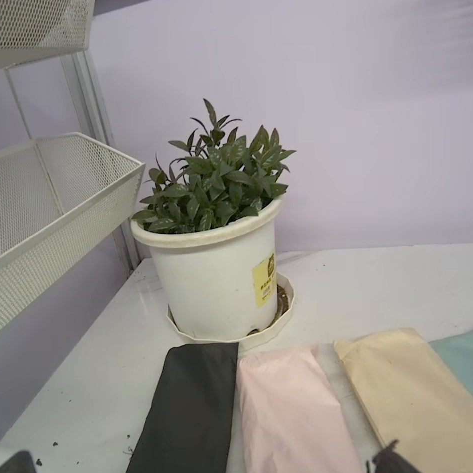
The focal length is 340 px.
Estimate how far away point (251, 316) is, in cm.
36.4
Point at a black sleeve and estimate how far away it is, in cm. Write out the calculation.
Pixel: (184, 439)
Endpoints: (143, 425), (230, 439)
Size in the image = √((230 - 143)² + (439 - 425)²) = 88 px
Real size ≈ 7.5 cm
Distance = focal length · real size / size in the image = 340 · 7.5 / 88 = 29.0 cm
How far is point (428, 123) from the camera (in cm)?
45.1
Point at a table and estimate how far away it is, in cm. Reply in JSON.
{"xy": [76, 424], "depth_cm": 33.7}
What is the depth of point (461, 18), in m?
0.395
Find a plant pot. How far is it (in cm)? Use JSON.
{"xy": [216, 284], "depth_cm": 33.1}
